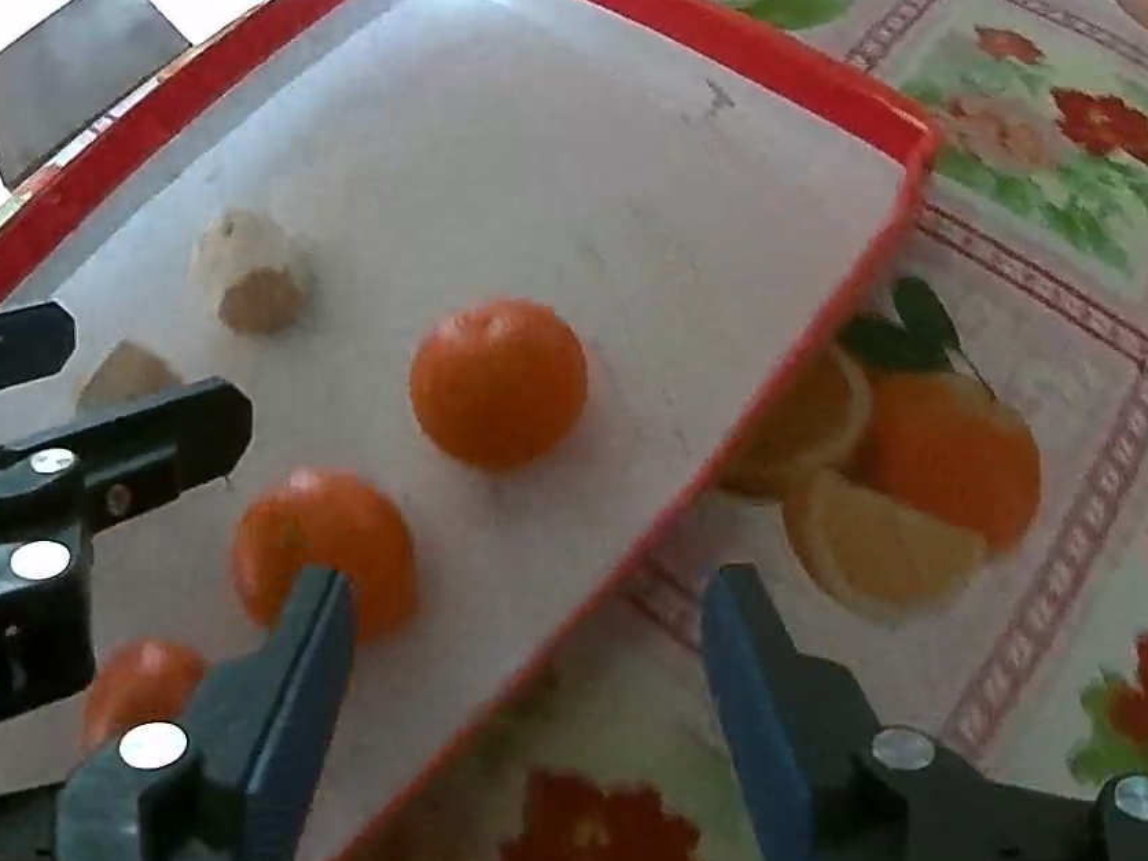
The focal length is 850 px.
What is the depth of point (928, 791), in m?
0.069
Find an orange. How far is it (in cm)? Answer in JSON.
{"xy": [499, 379], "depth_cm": 16.1}
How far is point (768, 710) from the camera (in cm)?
8.6
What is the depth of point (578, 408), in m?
0.168
